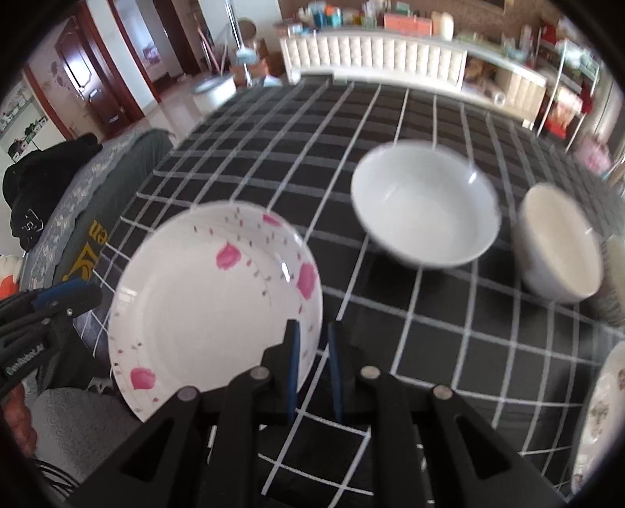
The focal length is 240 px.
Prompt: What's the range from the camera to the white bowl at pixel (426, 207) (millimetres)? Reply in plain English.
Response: 187 mm.

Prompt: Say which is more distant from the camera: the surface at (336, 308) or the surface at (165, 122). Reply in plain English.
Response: the surface at (165, 122)

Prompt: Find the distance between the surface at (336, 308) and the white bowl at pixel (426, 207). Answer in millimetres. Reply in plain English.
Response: The distance is about 115 mm.

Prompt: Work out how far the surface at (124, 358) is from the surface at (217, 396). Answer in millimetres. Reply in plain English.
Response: Straight line: 142 mm.

